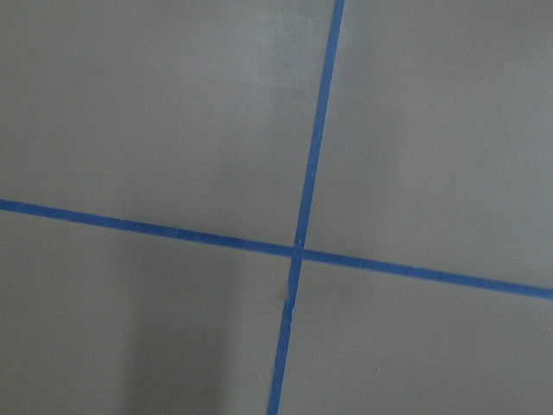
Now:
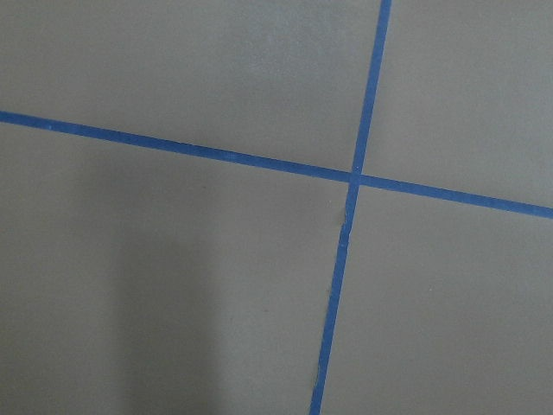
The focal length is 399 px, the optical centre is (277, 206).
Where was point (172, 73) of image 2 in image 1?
[120, 154]
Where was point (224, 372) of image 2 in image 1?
out of view
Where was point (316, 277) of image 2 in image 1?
[259, 355]
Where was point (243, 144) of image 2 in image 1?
[186, 221]
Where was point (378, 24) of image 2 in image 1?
[317, 106]
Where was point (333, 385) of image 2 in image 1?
out of view
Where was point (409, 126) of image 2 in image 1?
[351, 201]
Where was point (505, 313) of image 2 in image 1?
[459, 395]
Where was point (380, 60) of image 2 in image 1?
[320, 139]
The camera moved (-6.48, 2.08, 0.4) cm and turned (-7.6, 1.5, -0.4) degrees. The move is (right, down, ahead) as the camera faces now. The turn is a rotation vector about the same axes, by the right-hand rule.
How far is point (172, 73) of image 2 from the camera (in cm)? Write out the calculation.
Same point in image 1: (120, 154)
Lens distortion: small
Without the rotation = (120, 154) rotated by (7.6, -1.5, 0.4) degrees = (104, 97)
Shift in x = 104 - 172 = -68 px
Pixels from centre = 104 - 277 = -173 px
Depth = (focal length * move right - pixels from centre * move ahead) / shift = (399 * (-6.48) - (-173) * 0.4) / (-68) = (-2585.52 - (-69.2)) / (-68) = -2516.32 / (-68) = 37.0 cm
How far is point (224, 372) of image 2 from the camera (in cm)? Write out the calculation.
Same point in image 1: out of view, so can't triangulate
Depth by eye: about 37.7 cm
